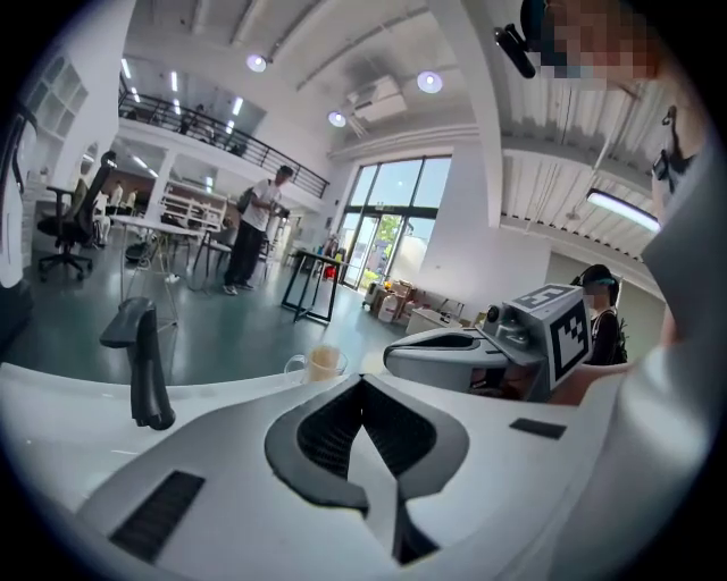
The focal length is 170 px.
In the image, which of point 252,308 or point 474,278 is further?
point 474,278

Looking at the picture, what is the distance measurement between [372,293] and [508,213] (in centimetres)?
316.4

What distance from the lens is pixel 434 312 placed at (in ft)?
3.84

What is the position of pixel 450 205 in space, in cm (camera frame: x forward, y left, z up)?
(337.1, -204.6, 183.8)

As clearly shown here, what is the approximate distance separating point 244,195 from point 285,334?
179.3 cm

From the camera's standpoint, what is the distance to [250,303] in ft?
5.75

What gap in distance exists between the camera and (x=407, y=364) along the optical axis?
0.14 meters

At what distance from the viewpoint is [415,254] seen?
4.15m

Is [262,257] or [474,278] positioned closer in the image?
[262,257]

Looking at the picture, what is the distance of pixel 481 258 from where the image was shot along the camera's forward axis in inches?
116.07

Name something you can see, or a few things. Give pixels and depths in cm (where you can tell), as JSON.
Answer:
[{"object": "person", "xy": [259, 226]}, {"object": "cup", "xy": [322, 362], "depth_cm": 31.6}, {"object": "faucet", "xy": [141, 360]}]

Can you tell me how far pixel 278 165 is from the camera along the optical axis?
185.80 inches

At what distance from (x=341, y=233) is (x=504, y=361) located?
6.08 metres

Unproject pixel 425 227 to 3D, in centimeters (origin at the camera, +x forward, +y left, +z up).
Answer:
(404.4, -167.5, 152.5)

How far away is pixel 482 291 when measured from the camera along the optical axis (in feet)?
9.49

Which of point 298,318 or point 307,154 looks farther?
point 307,154

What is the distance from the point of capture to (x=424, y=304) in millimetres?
3240

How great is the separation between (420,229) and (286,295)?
3.61 m
